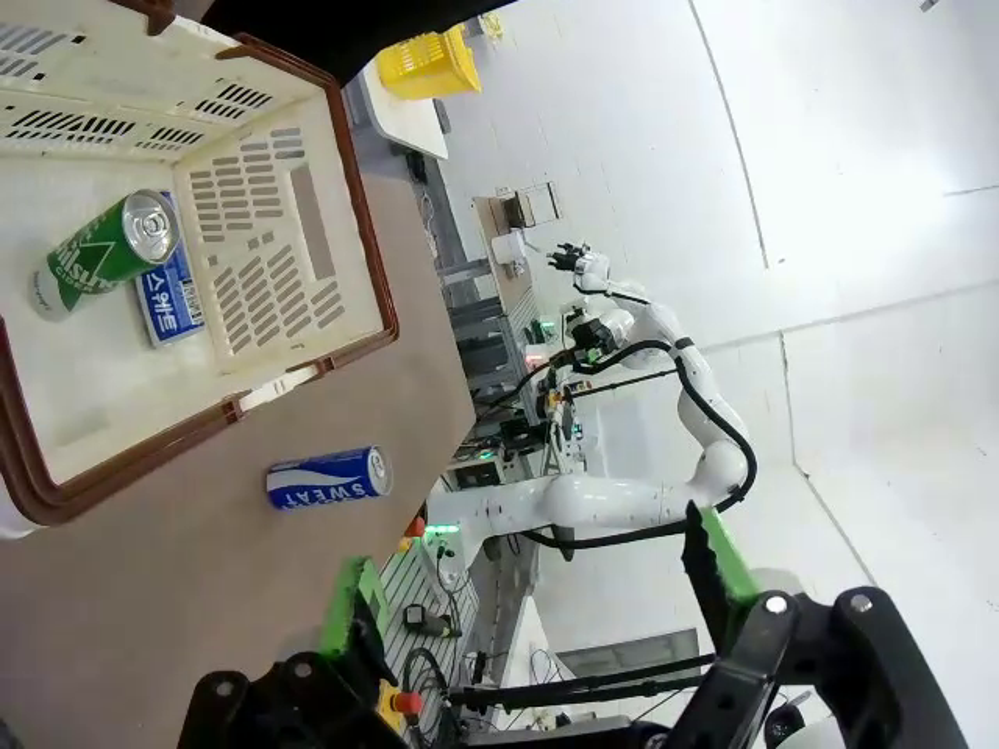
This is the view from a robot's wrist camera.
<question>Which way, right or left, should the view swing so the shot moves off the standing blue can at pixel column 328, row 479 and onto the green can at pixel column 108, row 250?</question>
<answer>Left.</answer>
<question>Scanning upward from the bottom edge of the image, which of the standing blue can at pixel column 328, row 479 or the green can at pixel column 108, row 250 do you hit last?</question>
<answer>The green can.</answer>
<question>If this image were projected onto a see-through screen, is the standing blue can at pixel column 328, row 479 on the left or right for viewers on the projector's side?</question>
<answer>Left.</answer>
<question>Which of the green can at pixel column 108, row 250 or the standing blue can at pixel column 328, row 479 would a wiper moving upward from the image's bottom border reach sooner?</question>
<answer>The standing blue can.</answer>
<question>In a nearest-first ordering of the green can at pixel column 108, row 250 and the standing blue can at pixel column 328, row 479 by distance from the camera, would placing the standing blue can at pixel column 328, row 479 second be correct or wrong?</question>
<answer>Correct.</answer>
